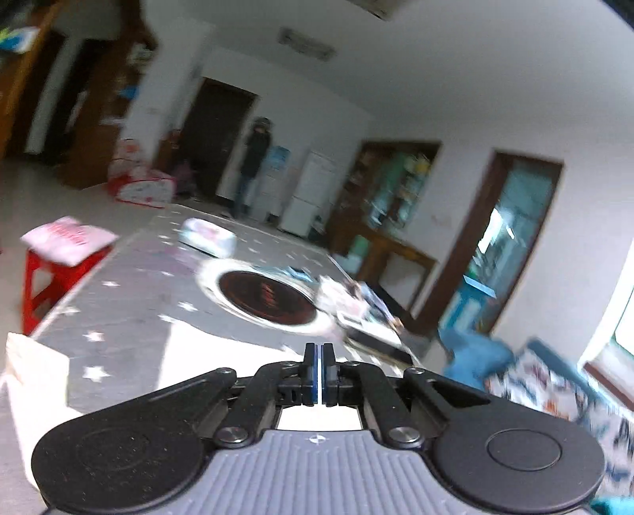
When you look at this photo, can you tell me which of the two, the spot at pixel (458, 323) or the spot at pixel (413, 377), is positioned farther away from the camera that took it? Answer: the spot at pixel (458, 323)
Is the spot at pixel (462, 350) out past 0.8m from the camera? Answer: yes
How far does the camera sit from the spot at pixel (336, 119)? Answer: 4.55m
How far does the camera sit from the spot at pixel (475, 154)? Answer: 2.54m
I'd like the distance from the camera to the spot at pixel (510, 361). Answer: 1.53m
